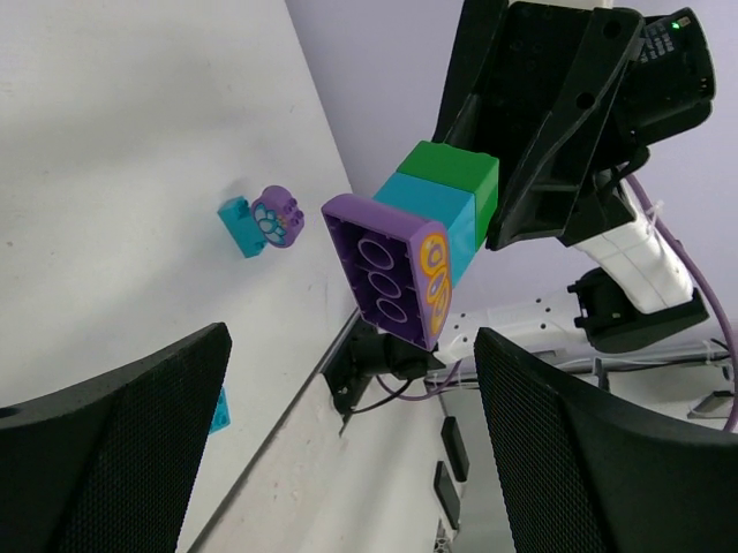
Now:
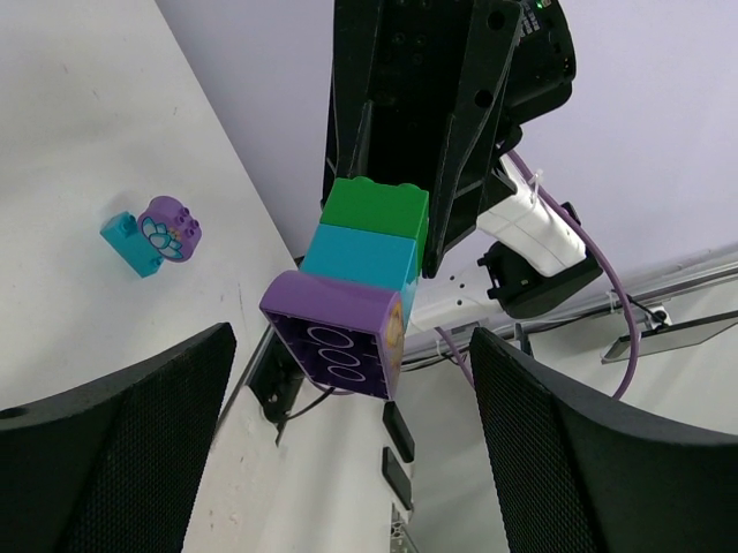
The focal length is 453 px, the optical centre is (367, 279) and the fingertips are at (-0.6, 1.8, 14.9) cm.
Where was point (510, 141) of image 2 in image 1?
[634, 163]
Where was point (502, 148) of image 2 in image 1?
[624, 169]
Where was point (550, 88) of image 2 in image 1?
[684, 108]
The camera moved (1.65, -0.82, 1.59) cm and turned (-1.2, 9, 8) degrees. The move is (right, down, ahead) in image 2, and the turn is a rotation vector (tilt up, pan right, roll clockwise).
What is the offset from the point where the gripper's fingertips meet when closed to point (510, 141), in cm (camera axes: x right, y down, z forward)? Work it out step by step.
Same point in image 1: (634, 163)
Lens distortion: small, but the point shifts too little to triangulate reliably
Depth by eye ≈ 31.2 cm
Right of the camera = (x - centre x) · depth / focal length = (510 - 367) · 31.2 / 453 = 9.8 cm
Down from the camera = (y - centre y) · depth / focal length = (141 - 279) · 31.2 / 453 = -9.5 cm
Offset = (right, down, depth) - fingertips = (9.8, -9.5, 31.2) - (-0.6, 1.8, 14.9) = (10.4, -11.3, 16.3) cm
Would the fingertips close on that exact spot? no
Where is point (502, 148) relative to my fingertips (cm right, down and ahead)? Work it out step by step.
Same point in image 1: (624, 169)
Lens distortion: small, but the point shifts too little to triangulate reliably
Depth by eye ≈ 31.9 cm
Right of the camera = (x - centre x) · depth / focal length = (502 - 367) · 31.9 / 453 = 9.5 cm
Down from the camera = (y - centre y) · depth / focal length = (148 - 279) · 31.9 / 453 = -9.2 cm
Offset = (right, down, depth) - fingertips = (9.5, -9.2, 31.9) - (-0.6, 1.8, 14.9) = (10.1, -11.0, 17.0) cm
Would the fingertips close on that exact spot? no
